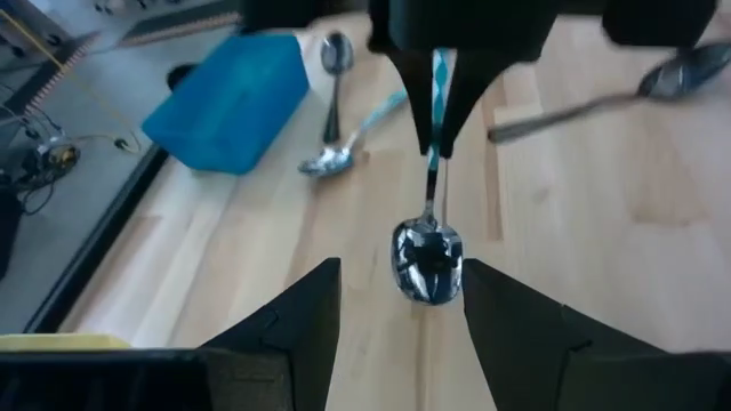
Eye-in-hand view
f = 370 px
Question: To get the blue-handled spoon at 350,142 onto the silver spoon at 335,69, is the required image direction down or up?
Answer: Up

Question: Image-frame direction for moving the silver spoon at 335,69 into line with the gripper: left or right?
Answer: Right

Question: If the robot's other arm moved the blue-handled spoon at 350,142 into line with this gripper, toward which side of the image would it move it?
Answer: Right

